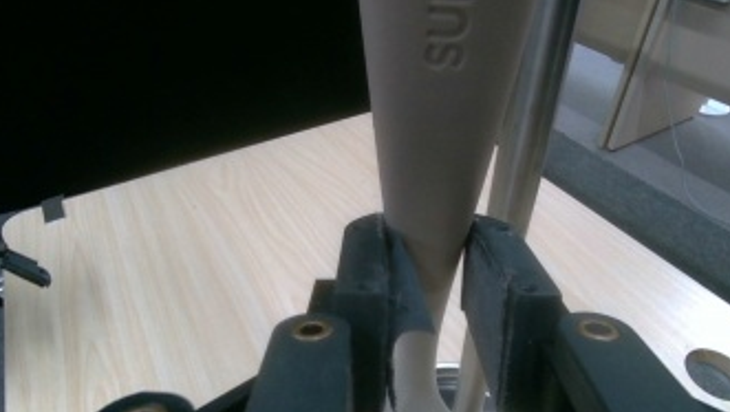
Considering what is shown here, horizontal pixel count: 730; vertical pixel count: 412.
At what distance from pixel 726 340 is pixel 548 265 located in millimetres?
166

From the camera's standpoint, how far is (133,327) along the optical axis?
1.431 ft

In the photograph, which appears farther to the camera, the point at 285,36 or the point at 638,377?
the point at 285,36

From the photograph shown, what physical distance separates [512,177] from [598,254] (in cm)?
36.6

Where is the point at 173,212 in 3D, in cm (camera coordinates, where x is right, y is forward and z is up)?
(-22.1, 56.0, -0.8)

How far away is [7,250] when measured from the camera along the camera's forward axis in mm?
397

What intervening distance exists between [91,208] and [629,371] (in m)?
0.619

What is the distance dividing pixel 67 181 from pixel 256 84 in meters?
0.370

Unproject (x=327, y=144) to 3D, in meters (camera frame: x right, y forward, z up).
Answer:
(-0.051, 0.670, 0.085)

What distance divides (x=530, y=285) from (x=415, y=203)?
25 millimetres

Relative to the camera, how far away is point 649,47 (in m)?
1.573

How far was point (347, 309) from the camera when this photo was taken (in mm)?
73

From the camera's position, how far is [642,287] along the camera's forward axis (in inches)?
18.25

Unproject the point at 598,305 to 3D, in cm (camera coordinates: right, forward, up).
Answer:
(22.3, 44.6, -9.5)

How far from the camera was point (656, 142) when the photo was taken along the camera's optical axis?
6.142 feet

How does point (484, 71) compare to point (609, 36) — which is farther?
point (609, 36)

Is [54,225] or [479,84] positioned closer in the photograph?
[479,84]

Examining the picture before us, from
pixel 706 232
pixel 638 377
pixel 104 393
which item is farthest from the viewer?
pixel 706 232

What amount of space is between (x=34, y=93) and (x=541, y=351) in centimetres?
89.0

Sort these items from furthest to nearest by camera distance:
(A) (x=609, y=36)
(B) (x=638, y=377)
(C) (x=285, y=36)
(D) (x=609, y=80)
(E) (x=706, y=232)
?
(D) (x=609, y=80) → (A) (x=609, y=36) → (E) (x=706, y=232) → (C) (x=285, y=36) → (B) (x=638, y=377)

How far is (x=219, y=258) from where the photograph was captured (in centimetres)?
50.1

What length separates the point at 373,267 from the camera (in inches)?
3.17

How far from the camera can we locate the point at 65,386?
1.285 feet
